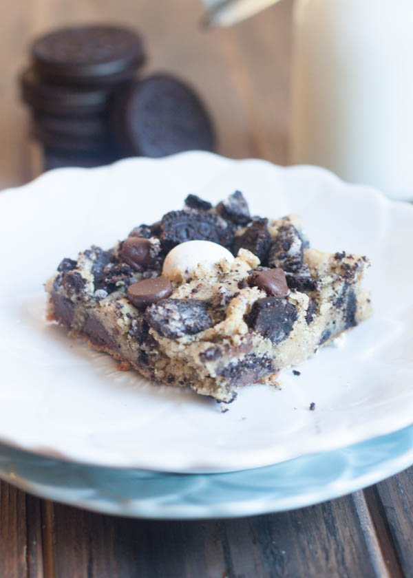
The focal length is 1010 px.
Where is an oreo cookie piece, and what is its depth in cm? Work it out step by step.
Position in the image: (88, 54)
Opposite edges: (32, 56), (143, 52)
Size in the image = √((143 − 32)² + (56 − 52)²) = 111 px
Physical size ≈ 4.4 cm
Distance from the camera = focal length × physical size / size in the image = 1010 × 4.4 / 111 = 40.0 cm
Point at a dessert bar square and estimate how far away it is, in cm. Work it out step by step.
Position in the image: (210, 296)
Opposite edges: (48, 301), (367, 293)
Size in the image = √((367 − 48)² + (301 − 293)²) = 319 px
Physical size ≈ 8.3 cm
Distance from the camera = focal length × physical size / size in the image = 1010 × 8.3 / 319 = 26.3 cm
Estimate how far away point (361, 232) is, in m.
0.30
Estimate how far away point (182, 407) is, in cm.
24.8
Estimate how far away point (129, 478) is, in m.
0.23
